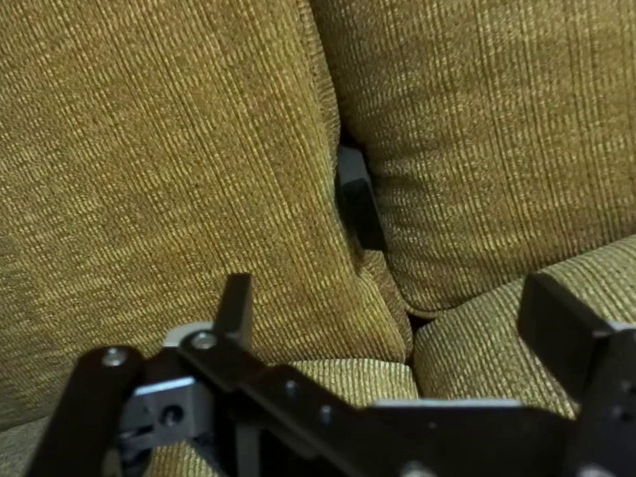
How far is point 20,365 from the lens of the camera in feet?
1.178

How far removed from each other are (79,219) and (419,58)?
22.5 centimetres

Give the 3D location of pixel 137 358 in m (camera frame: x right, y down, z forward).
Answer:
(-0.039, 0.026, 0.106)

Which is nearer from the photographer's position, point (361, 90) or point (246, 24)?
point (246, 24)

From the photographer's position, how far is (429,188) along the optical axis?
1.035 feet

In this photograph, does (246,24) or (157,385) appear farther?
(246,24)

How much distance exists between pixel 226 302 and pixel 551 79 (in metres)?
0.232

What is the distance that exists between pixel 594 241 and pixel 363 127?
0.157 meters

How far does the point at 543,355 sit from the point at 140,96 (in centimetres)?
23.2

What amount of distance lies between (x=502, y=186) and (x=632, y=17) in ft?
0.340

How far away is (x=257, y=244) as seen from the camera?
0.296 metres

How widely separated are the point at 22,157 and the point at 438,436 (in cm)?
29.7

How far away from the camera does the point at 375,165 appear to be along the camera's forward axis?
0.335 m

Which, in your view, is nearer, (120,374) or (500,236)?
(120,374)

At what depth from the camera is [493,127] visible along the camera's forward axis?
29.2 cm

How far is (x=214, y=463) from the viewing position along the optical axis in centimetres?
10.8

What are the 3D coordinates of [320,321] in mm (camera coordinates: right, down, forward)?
(1, 52, 316)

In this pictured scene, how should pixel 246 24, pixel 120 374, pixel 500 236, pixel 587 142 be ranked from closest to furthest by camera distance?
pixel 120 374 < pixel 246 24 < pixel 587 142 < pixel 500 236

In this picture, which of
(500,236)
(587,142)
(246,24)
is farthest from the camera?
(500,236)

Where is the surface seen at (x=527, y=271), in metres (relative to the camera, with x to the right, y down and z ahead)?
(0.132, 0.021, 0.325)

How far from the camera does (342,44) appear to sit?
11.86 inches

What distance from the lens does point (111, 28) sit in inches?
10.22

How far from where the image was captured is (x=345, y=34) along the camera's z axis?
0.297 meters
